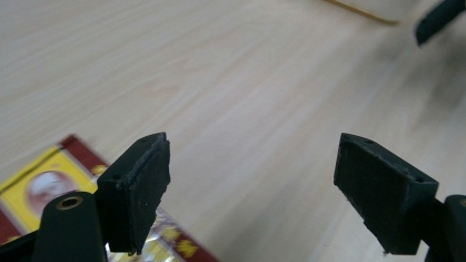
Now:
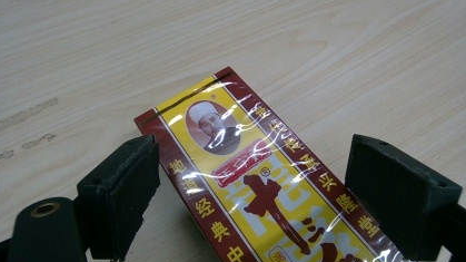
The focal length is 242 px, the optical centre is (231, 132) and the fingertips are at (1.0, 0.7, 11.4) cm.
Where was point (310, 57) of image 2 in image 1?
[164, 103]
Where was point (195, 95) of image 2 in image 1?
[34, 169]
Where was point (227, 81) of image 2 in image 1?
[71, 148]
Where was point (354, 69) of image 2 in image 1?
[201, 107]
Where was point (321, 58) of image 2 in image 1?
[174, 102]
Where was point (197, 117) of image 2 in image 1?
[35, 190]
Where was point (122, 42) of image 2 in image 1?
out of view
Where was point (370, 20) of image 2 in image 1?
[214, 62]
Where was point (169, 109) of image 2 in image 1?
[8, 189]
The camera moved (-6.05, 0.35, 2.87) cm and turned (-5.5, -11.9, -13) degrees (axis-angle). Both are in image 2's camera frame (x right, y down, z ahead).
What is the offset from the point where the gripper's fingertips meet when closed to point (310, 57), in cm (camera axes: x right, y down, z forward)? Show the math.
Match in image 1: (164, 103)
Lens distortion: small
With the camera's turn undone = (164, 103) rotated by (5.5, 11.9, 13) degrees = (225, 72)
Parallax in x = 225 - 310 = -85 px
Pixels from centre = 225 - 231 = -6 px
Depth = (focal length × move right - pixels from centre × move ahead) / parallax = (242 × (-6.05) - (-6) × 2.87) / (-85) = (-1464.1 - (-17.22)) / (-85) = -1446.88 / (-85) = 17.0 cm
Right of the camera = (x - centre x) × depth / focal length = (310 - 231) × 17.0 / 242 = 5.5 cm
Down from the camera = (y - centre y) × depth / focal length = (57 - 132) × 17.0 / 242 = -5.3 cm
From the fingertips = (right, down, depth) - fingertips = (5.5, -5.3, 17.0) - (1.0, 0.7, 11.4) = (4.5, -6.0, 5.6) cm
Between the fingers? no
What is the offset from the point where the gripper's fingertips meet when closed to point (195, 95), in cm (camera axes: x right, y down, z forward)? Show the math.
Match in image 1: (34, 169)
Lens distortion: small
With the camera's turn undone = (34, 169) rotated by (5.5, 11.9, 13) degrees = (106, 108)
Parallax in x = 106 - 195 = -89 px
Pixels from centre = 106 - 231 = -125 px
Depth = (focal length × move right - pixels from centre × move ahead) / parallax = (242 × (-6.05) - (-125) × 2.87) / (-89) = (-1464.1 - (-358.75)) / (-89) = -1105.35 / (-89) = 12.4 cm
Right of the camera = (x - centre x) × depth / focal length = (195 - 231) × 12.4 / 242 = -1.8 cm
Down from the camera = (y - centre y) × depth / focal length = (95 - 132) × 12.4 / 242 = -1.9 cm
From the fingertips = (right, down, depth) - fingertips = (-1.8, -1.9, 12.4) - (1.0, 0.7, 11.4) = (-2.8, -2.6, 1.0) cm
Between the fingers? no
